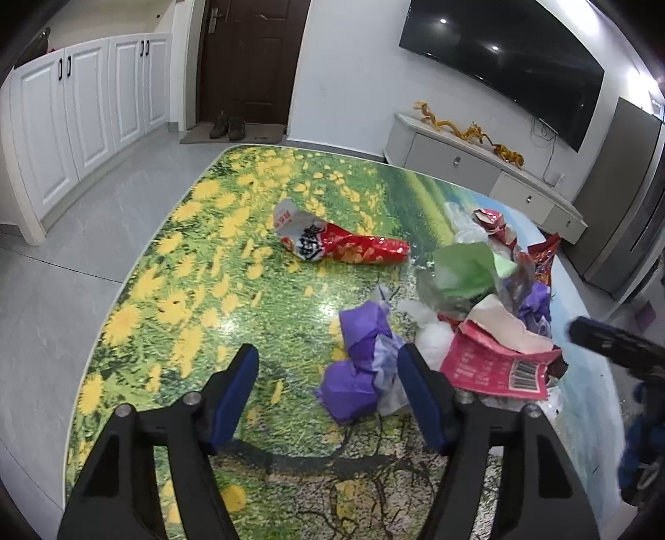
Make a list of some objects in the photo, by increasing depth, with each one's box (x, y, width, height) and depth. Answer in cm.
1. red plastic wrapper: [439, 320, 123, 80], 11.5 cm
2. purple crumpled paper: [315, 360, 63, 64], 11.7 cm
3. purple crumpled paper: [339, 301, 53, 71], 13.3 cm
4. green crumpled paper: [433, 242, 64, 57], 15.2 cm
5. purple crumpled paper: [518, 280, 33, 57], 16.0 cm
6. red plastic wrapper: [273, 199, 137, 65], 19.8 cm
7. red plastic wrapper: [527, 233, 34, 55], 22.0 cm
8. red plastic wrapper: [473, 209, 44, 41], 27.3 cm
9. white tv cabinet: [384, 113, 203, 131], 110.3 cm
10. golden dragon figurine: [414, 101, 111, 68], 114.1 cm
11. dark shoe: [209, 112, 20, 27], 147.9 cm
12. dark shoe: [229, 116, 17, 26], 149.6 cm

